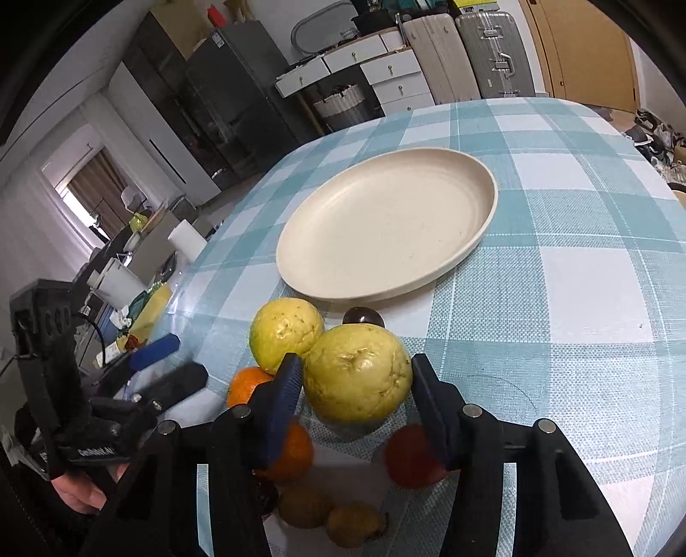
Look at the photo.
[request] the depth at the empty plate at (386,223) in inches? A rough figure will do. Answer in JSON.
[reply] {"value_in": 9}
[request] What's the camera depth reading for point (272,369) in inches? A rough figure will do. Answer in JSON.
[reply] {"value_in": 6}
[request] depth from camera for point (475,122)
Give it in inches. A rough figure will do. Answer in JSON.
[reply] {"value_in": 11}
[request] From where this photo was taken, how far away is point (183,463) in inches? A rough figure will do. Answer in JSON.
[reply] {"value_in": 2}
[request] If you measured from the camera, how much farther would point (219,209) be than point (200,276) in inches? A rough figure will do. Answer in JSON.
[reply] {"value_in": 78}
[request] In this photo, does point (511,238) lie less than 15 in from the point the shot was taken from? Answer in JSON.
[reply] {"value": true}
[request] please estimate depth for point (390,509)
Give it in inches. A rough figure will do. Answer in JSON.
[reply] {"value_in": 4}
